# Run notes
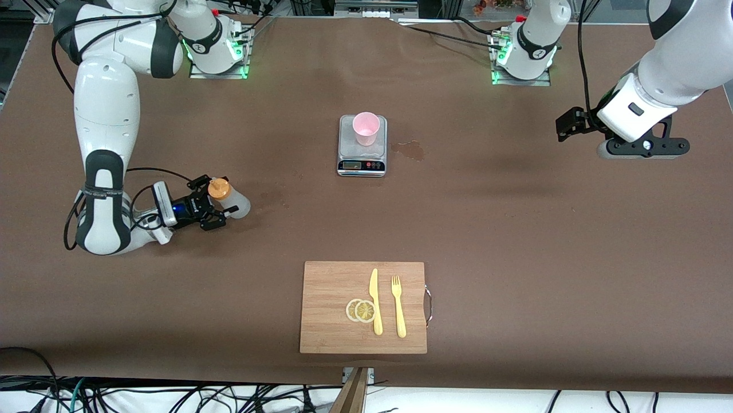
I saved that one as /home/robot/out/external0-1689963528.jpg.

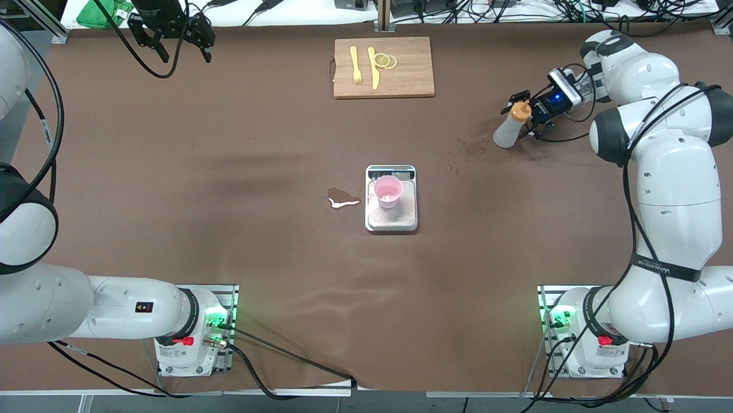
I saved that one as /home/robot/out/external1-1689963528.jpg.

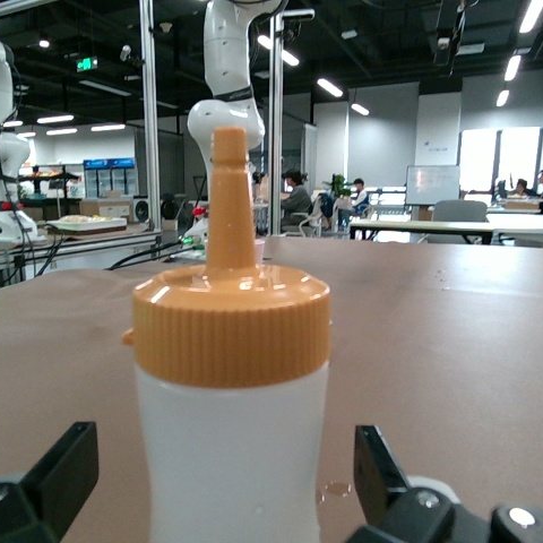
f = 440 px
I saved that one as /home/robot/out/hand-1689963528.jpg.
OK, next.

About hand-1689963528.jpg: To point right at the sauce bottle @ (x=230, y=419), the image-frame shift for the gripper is up.
